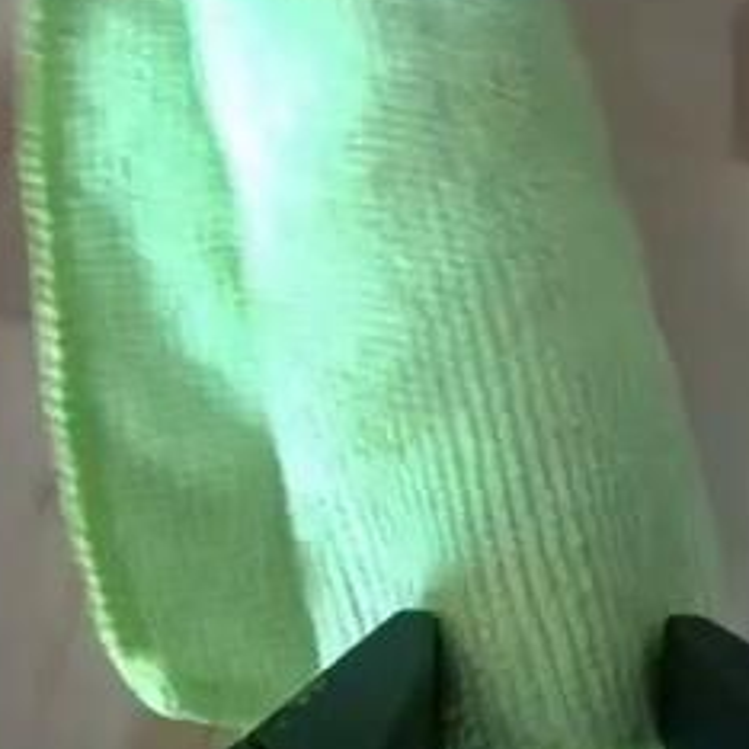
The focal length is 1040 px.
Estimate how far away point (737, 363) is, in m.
0.165
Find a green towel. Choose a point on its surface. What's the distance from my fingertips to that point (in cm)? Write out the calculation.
Where the fingertips would meet: at (568, 668), depth ≈ 11.0 cm
Green towel: at (360, 395), depth ≈ 10.8 cm
Ahead = object depth - fingertip depth = 10.8 - 11.0 = -0.2 cm
Right of the fingertips ≈ -2.2 cm
Down from the fingertips ≈ -2.9 cm
Straight-line distance = √(ahead² + right² + down²) = √((-0.2)² + (-2.2)² + (-2.9)²) = 3.6 cm
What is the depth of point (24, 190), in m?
0.127
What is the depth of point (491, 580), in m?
0.101
